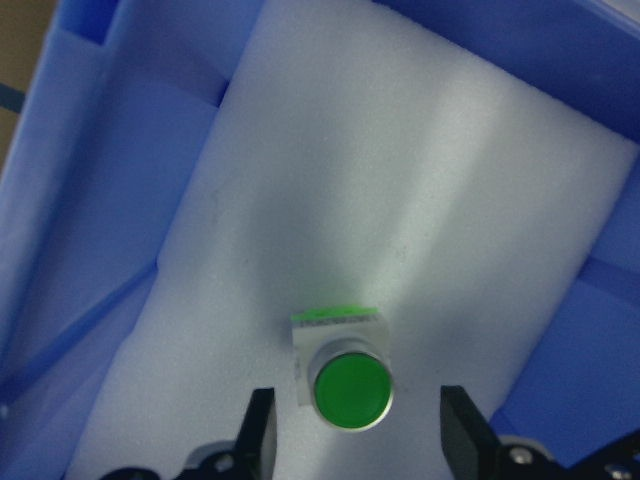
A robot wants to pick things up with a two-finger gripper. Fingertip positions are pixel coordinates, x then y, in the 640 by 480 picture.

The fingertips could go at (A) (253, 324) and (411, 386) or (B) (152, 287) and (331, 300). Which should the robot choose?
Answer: A

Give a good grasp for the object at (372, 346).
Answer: [[270, 362], [411, 355]]

